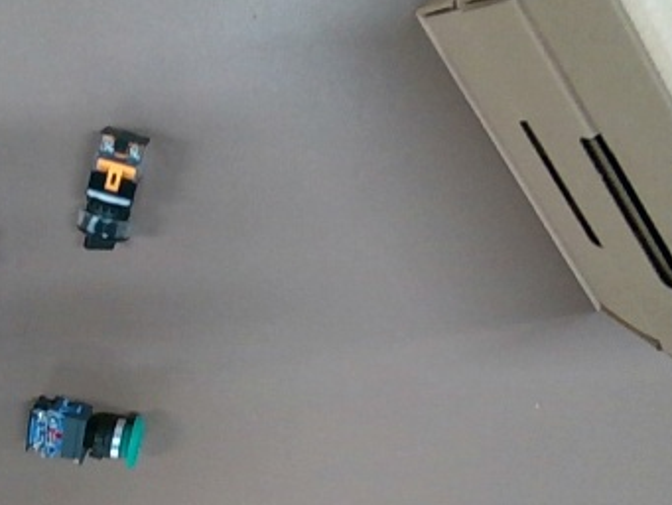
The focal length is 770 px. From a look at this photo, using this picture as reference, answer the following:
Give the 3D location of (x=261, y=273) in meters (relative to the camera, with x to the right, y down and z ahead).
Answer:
(-0.052, 0.014, 0.521)

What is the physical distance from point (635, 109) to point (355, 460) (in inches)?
13.70

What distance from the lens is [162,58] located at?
48.0cm

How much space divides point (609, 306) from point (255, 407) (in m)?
0.249

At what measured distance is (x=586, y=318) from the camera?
22.09 inches

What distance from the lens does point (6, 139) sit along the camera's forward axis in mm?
476

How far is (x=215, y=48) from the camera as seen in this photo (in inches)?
19.00

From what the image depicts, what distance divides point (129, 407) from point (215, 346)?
0.079 m

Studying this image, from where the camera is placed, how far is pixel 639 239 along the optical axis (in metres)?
0.389

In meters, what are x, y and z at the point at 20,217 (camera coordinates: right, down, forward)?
(-0.209, -0.024, 0.489)

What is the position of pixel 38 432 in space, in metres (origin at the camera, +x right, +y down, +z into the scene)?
(-0.205, 0.124, 0.497)

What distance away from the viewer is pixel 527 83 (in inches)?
15.33

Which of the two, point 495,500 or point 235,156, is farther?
point 495,500

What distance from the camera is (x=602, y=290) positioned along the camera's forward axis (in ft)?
1.714

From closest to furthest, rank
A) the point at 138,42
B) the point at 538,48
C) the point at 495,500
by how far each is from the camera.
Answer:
1. the point at 538,48
2. the point at 138,42
3. the point at 495,500

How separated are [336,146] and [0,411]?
301 millimetres

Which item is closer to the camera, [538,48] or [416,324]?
[538,48]

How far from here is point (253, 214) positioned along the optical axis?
0.510 metres

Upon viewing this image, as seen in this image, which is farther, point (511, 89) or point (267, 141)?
point (267, 141)

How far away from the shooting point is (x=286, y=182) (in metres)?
0.509

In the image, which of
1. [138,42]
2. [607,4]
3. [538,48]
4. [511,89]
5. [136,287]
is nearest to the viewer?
[607,4]

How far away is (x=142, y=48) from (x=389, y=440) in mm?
322

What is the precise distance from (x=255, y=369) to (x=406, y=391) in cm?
11.1
